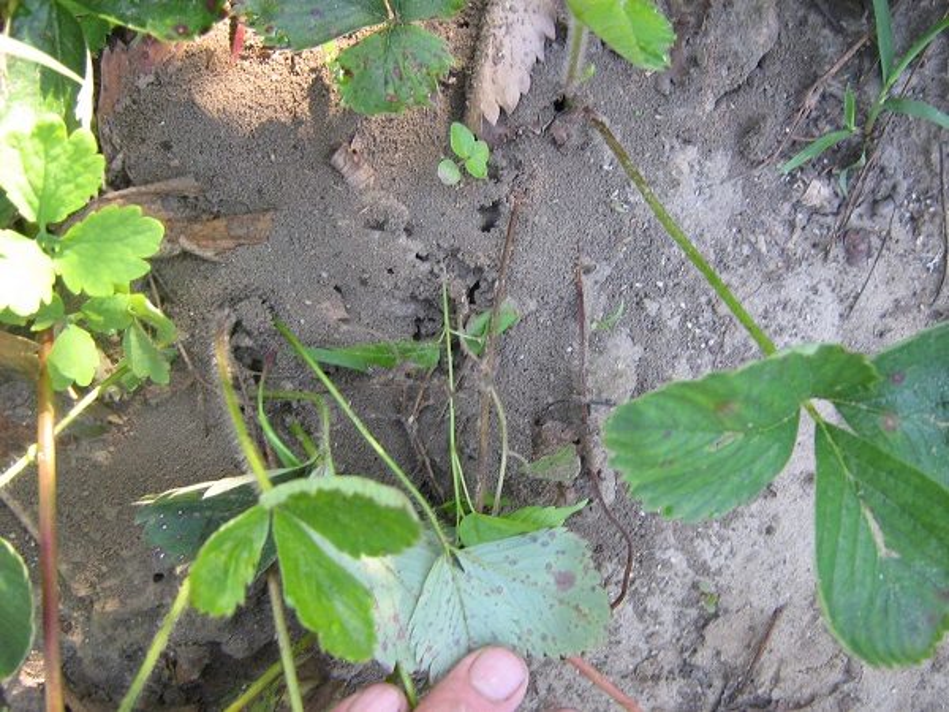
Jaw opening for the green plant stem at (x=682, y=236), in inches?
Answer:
0.1
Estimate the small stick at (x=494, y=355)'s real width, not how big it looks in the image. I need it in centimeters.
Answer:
0.3
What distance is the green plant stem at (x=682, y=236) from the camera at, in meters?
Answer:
0.350
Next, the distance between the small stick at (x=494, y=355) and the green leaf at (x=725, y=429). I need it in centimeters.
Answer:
8.8
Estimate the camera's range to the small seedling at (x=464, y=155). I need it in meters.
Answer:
0.360
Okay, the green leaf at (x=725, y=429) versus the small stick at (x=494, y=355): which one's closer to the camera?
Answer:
green leaf
